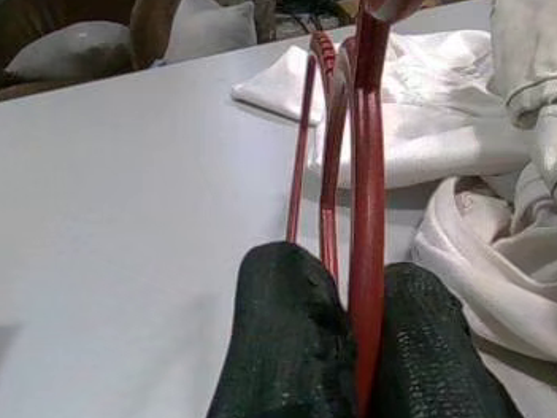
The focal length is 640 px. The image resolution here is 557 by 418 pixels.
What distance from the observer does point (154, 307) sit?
0.975 ft

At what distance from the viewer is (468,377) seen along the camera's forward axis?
0.06 meters

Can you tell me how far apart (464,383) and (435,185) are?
11.23 inches

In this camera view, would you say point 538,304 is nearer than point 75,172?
Yes

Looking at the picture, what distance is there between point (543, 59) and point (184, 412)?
0.622 feet

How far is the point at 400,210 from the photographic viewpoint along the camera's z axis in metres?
0.33

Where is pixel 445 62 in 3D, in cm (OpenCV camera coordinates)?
(12.3, -10.7, 47.3)

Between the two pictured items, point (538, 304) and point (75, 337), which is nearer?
point (538, 304)

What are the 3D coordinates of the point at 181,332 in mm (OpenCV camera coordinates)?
(-42, 54, 277)

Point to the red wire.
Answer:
[370,123]

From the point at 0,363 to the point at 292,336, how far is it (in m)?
0.26

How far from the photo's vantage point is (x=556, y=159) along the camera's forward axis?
210 millimetres

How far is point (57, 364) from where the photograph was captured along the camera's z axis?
0.899 feet

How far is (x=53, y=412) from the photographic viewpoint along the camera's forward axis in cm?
24.8

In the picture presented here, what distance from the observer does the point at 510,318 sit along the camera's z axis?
0.21 m

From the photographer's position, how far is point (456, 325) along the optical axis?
7.3 cm

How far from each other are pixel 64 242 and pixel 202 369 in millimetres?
156

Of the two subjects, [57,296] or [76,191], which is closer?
[57,296]
